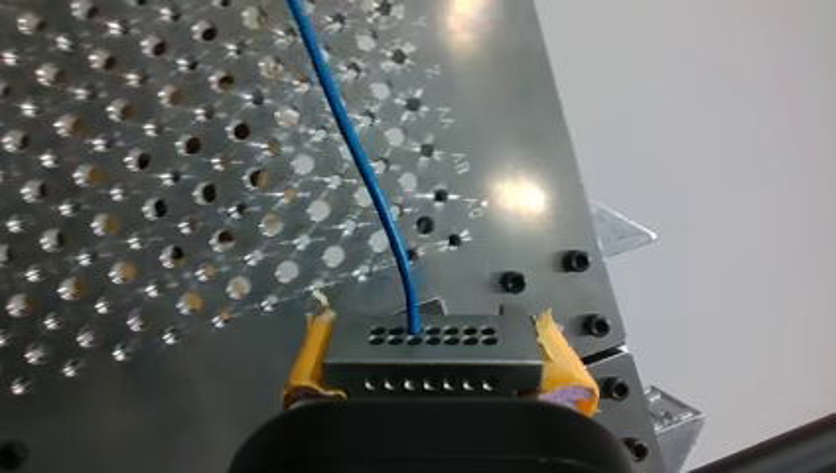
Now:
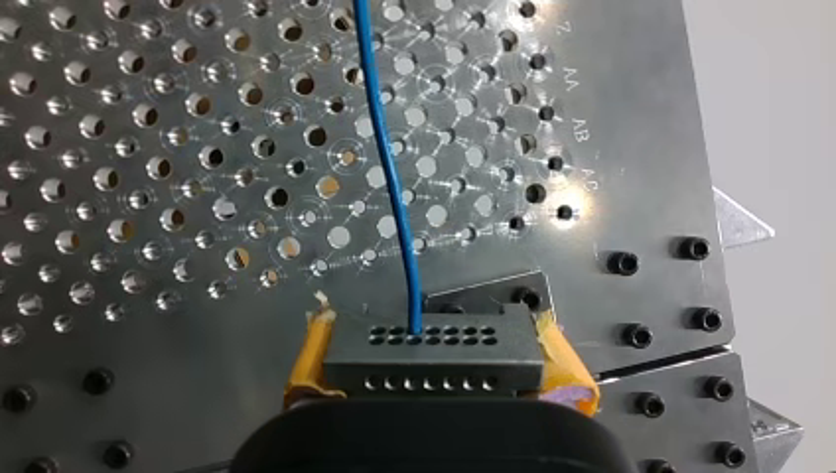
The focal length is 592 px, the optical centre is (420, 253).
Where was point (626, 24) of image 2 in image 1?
[490, 63]
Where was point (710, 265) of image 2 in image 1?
[593, 274]
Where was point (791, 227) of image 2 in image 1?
[674, 229]
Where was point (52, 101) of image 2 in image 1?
out of view
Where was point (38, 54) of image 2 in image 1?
out of view
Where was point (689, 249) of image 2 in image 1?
[571, 262]
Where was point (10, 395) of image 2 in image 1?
out of view
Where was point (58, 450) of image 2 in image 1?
out of view
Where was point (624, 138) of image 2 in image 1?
[501, 167]
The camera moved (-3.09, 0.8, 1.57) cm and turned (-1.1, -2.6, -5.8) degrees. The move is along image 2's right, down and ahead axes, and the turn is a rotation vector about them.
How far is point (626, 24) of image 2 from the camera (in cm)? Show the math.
Same point in image 1: (490, 63)
Lens distortion: small
With the camera's turn undone = (490, 63) rotated by (1.1, 2.6, 5.8) degrees = (538, 59)
Parallax in x = 538 - 626 = -88 px
Pixels from centre = 538 - 420 = 118 px
Depth = (focal length * move right - pixels from centre * move ahead) / parallax = (592 * (-3.09) - 118 * 1.57) / (-88) = (-1829.28 - 185.26) / (-88) = -2014.54 / (-88) = 22.9 cm
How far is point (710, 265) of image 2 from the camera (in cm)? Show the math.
Same point in image 1: (593, 274)
Lens distortion: small
With the camera's turn undone = (593, 274) rotated by (1.1, 2.6, 5.8) degrees = (620, 282)
Parallax in x = 620 - 710 = -90 px
Pixels from centre = 620 - 420 = 200 px
Depth = (focal length * move right - pixels from centre * move ahead) / parallax = (592 * (-3.09) - 200 * 1.57) / (-90) = (-1829.28 - 314) / (-90) = -2143.28 / (-90) = 23.8 cm
